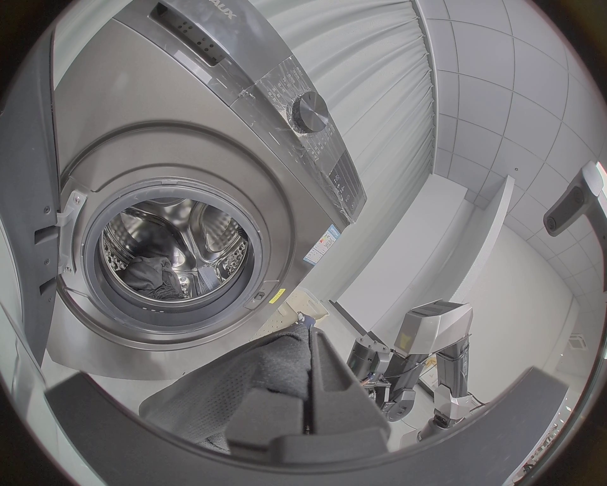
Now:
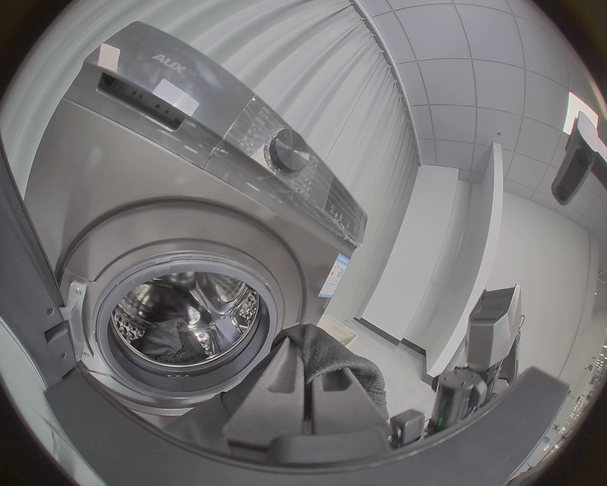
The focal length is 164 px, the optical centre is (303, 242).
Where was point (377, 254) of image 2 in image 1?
[366, 245]
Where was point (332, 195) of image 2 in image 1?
[339, 166]
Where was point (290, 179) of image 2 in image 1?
[305, 138]
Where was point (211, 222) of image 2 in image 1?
[223, 158]
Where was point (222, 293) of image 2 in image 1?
[211, 242]
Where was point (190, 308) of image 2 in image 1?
[177, 250]
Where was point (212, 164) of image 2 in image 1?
[239, 104]
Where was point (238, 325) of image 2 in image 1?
[220, 276]
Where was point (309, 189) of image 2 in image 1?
[320, 153]
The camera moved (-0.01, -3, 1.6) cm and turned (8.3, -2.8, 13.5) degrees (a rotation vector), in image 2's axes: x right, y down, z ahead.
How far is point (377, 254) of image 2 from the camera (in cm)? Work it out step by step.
In image 1: (366, 245)
Lens distortion: small
With the camera's turn undone = (366, 245) rotated by (-8.3, 2.8, -13.5) degrees = (378, 253)
Parallax in x = 378 − 377 = 1 px, too small to triangulate
Depth by eye ≈ 196.6 cm
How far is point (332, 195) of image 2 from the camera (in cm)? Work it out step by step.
In image 1: (339, 166)
Lens distortion: small
With the camera's turn undone = (339, 166) rotated by (-8.3, 2.8, -13.5) degrees = (330, 186)
Parallax in y = 186 − 195 = -9 px, too small to triangulate
Depth by eye ≈ 29.2 cm
